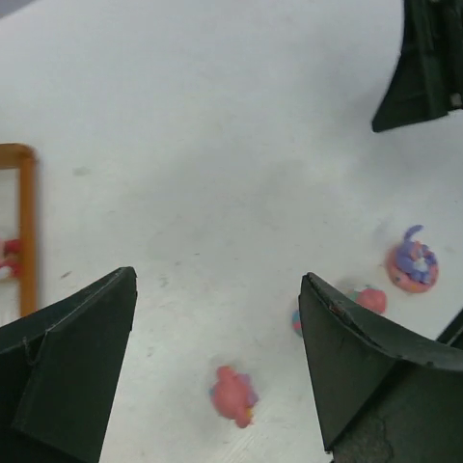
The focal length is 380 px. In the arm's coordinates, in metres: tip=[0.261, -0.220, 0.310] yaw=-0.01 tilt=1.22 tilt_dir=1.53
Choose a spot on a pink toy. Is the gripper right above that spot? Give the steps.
Pink toy: pixel (233, 395)
Going straight down, the gripper lands at: (200, 336)
Gap right in the image ≈ 0.033 m
Gap up in the image ≈ -0.059 m
Image right, in the arm's axes = (cos(yaw), sin(yaw)) = (cos(-0.01), sin(-0.01)) = (1.000, -0.010)
Image up, in the arm's axes = (-sin(yaw), cos(yaw)) = (0.010, 1.000)
Move = gap right × image right + gap up × image up = 0.033 × (1.000, -0.010) + (-0.059) × (0.010, 1.000) = (0.032, -0.059) m
New position = tip + move = (0.261, -0.220) + (0.032, -0.059) = (0.293, -0.279) m
Distance to move = √(0.032² + (-0.059)²) = 0.067 m
Lined up (within 0.02 m)? 0.067 ≥ 0.02, so no
